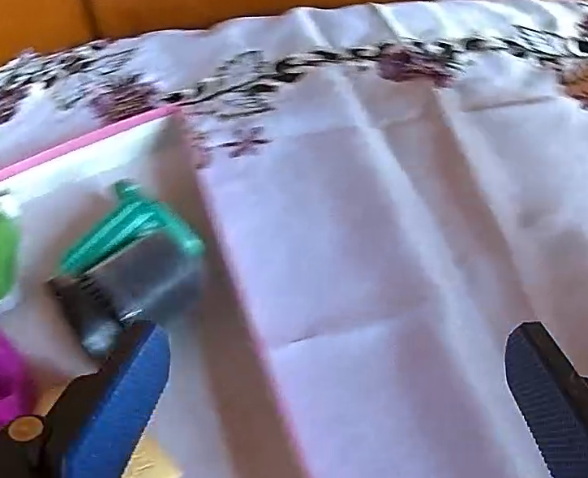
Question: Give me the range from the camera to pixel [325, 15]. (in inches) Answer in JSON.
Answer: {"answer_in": 16.7}

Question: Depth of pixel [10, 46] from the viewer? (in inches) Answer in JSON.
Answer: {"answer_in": 18.7}

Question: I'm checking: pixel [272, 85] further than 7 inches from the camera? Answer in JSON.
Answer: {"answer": true}

